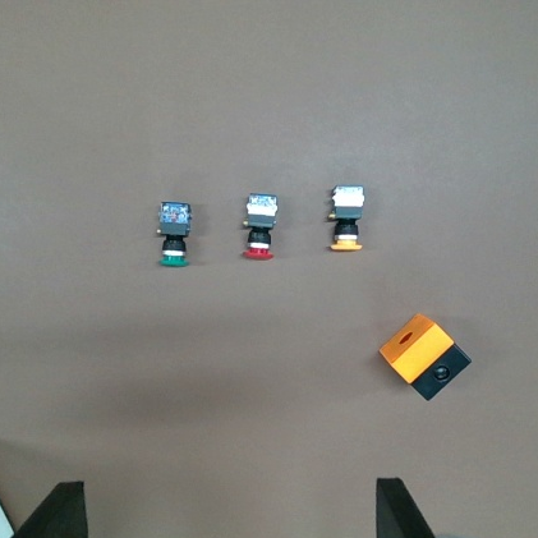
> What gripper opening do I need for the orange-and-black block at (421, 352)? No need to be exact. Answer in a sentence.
The physical width of the orange-and-black block at (421, 352) comes out to 9 cm.
